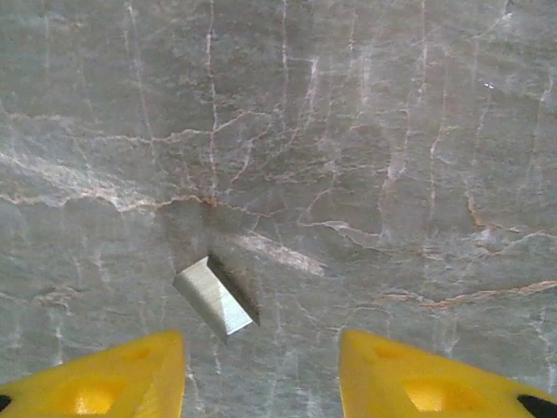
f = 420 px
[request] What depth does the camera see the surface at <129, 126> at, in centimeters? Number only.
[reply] 10.8
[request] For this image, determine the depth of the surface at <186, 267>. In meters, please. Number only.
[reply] 0.125
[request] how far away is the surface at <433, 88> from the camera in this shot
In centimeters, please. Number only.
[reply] 10.9
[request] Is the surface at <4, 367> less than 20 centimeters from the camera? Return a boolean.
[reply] True
